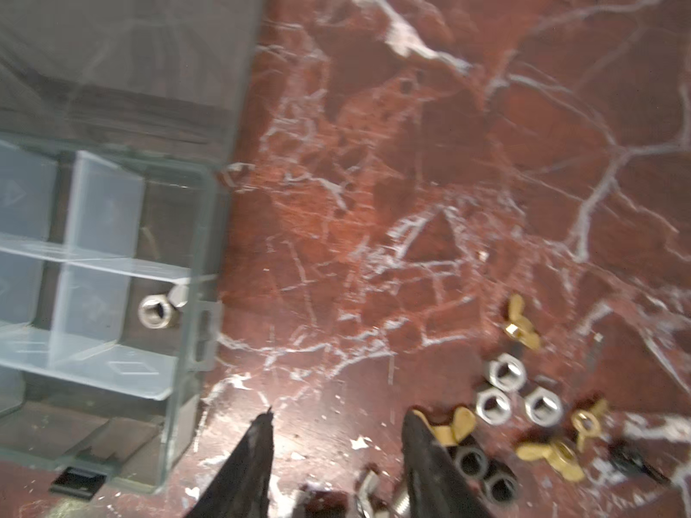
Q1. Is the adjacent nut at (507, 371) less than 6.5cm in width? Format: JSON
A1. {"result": true}

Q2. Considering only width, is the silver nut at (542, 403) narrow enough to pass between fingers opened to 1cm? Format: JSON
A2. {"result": false}

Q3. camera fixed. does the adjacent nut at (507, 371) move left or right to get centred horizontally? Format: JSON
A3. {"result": "left"}

